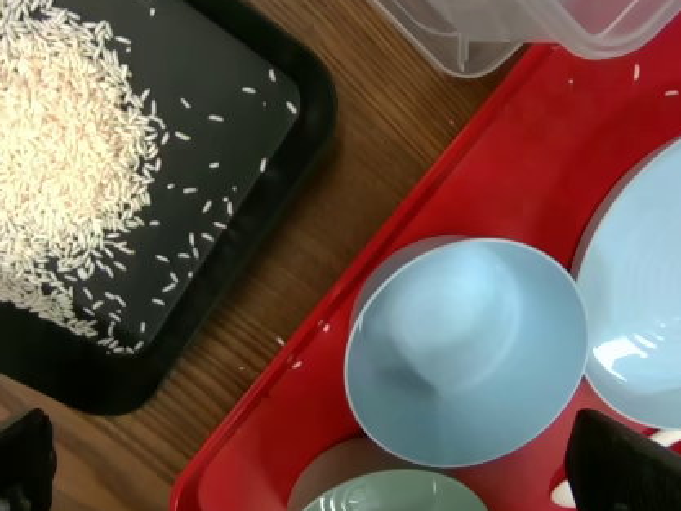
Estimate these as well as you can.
The depth at pixel (309, 157) is 24.2 cm.
The estimated depth of pixel (516, 273) from the camera is 28.3 cm.
Pixel (356, 340) lies at roughly 26.8 cm from the camera.
The estimated distance from pixel (356, 340) to pixel (309, 157) is 9.4 cm.
Of pixel (551, 66) and pixel (658, 324), the camera is farther from pixel (658, 324).
The distance from the camera to pixel (634, 87) is 27.4 cm.
From the lens, pixel (95, 226) is about 24.7 cm away.
